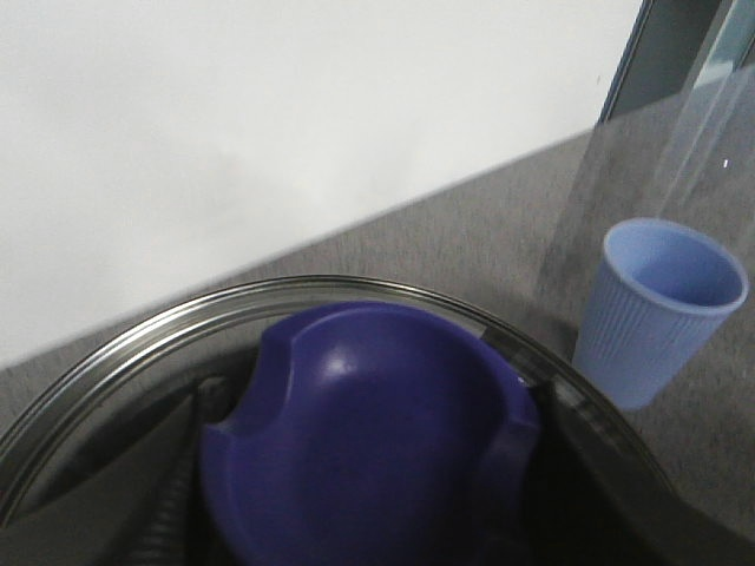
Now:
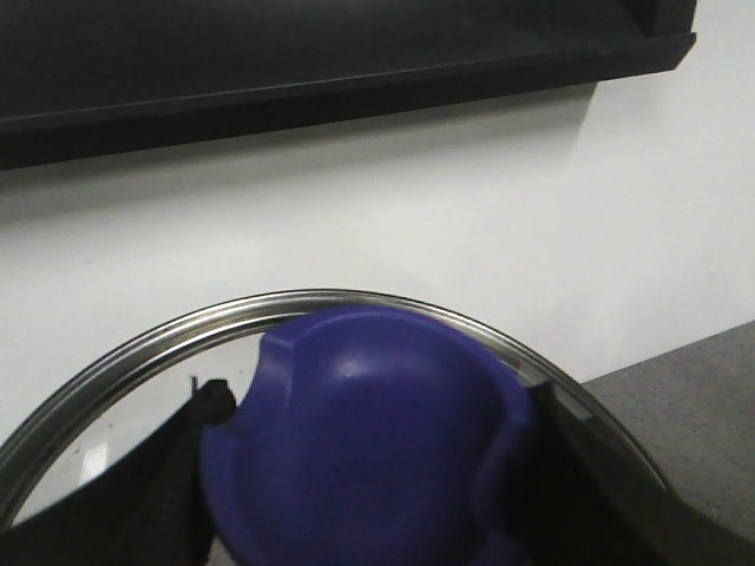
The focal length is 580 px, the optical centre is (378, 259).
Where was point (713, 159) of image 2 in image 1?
out of view
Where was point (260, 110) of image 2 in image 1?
out of view
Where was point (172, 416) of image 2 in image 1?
on the gripper
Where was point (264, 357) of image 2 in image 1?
moved
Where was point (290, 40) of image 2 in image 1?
out of view
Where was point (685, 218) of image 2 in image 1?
[469, 37]
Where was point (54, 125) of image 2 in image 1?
out of view
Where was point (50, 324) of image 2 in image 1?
out of view
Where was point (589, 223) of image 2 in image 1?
[365, 29]
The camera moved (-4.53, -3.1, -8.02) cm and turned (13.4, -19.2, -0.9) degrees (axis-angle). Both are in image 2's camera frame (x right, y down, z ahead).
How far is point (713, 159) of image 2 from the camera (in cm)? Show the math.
Match in image 1: out of view, so can't triangulate
Depth ≈ 51.6 cm
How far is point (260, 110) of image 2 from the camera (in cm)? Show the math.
Match in image 1: out of view, so can't triangulate
Depth ≈ 27.7 cm
